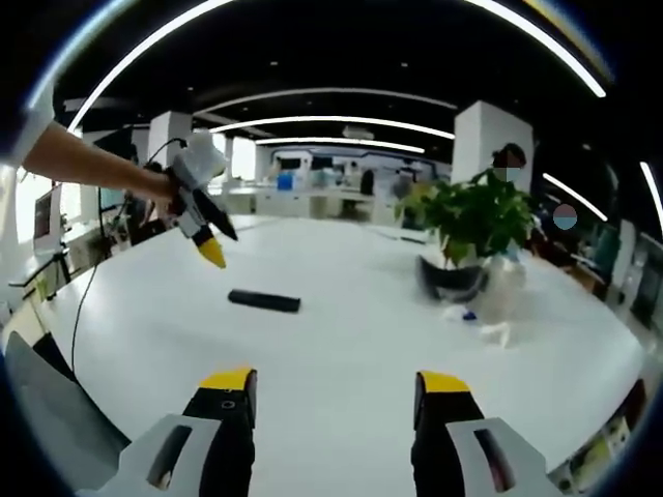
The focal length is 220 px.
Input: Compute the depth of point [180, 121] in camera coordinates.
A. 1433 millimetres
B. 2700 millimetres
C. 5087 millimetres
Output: B
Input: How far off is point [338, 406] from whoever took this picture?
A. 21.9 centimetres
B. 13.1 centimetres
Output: A
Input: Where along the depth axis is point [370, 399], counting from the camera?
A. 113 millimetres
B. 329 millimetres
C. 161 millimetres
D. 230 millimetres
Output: D
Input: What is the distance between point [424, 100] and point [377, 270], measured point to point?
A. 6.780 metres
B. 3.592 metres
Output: B
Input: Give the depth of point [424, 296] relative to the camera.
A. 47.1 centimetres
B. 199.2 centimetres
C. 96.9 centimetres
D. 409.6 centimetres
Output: A
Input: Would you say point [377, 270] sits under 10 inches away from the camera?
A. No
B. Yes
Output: A
